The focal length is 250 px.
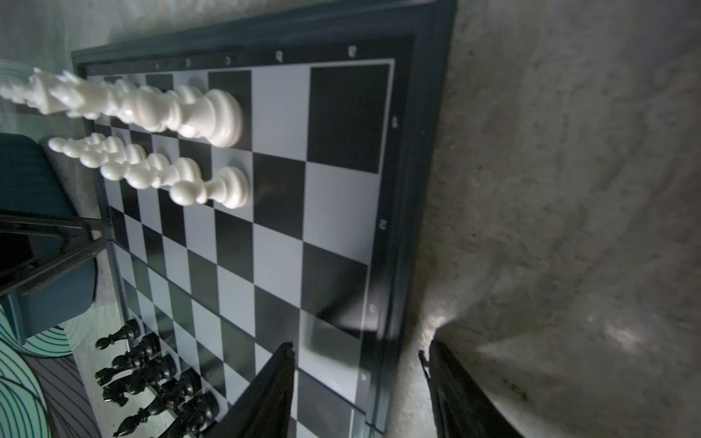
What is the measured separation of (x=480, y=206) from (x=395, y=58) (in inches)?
1.95

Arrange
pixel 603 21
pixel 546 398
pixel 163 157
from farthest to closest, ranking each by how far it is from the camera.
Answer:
pixel 163 157
pixel 546 398
pixel 603 21

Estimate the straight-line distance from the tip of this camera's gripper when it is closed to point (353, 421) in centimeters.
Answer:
4.3

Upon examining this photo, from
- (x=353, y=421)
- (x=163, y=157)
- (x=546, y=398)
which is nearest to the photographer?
(x=546, y=398)

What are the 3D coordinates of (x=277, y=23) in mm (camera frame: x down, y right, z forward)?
(-65, -30, 89)

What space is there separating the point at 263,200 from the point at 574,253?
111mm

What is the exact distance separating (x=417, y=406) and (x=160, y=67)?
0.20m

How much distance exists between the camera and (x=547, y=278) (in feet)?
0.24

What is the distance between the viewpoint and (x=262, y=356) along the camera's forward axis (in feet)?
0.43

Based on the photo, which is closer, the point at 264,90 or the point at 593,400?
the point at 593,400

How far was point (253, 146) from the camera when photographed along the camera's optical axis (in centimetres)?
10.5

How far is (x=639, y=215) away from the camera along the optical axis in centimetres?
6.0

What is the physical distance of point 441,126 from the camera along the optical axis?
0.08 metres

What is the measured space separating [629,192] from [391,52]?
7.1 centimetres

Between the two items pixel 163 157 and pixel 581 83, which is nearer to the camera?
pixel 581 83

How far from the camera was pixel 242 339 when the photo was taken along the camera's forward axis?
0.452ft

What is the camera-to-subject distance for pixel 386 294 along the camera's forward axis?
0.09 metres

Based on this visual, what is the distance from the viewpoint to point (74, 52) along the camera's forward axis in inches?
7.54

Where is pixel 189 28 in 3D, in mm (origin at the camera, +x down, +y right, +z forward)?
(-88, -86, 124)

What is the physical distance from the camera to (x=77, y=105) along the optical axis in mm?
86

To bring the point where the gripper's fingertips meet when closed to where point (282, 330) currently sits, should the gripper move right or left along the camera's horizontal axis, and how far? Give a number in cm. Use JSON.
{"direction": "left", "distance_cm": 3.8}

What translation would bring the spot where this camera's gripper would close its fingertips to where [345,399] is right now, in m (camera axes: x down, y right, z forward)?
(0.028, -0.006, 0.018)

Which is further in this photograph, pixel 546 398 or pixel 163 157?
pixel 163 157

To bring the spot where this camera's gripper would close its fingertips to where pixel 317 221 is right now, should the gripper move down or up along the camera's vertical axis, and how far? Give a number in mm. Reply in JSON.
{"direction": "up", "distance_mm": 48}

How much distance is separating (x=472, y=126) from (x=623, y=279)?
5.4 centimetres

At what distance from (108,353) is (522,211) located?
53.0cm

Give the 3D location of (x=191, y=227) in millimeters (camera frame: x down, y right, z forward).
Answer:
(6, -98, 142)
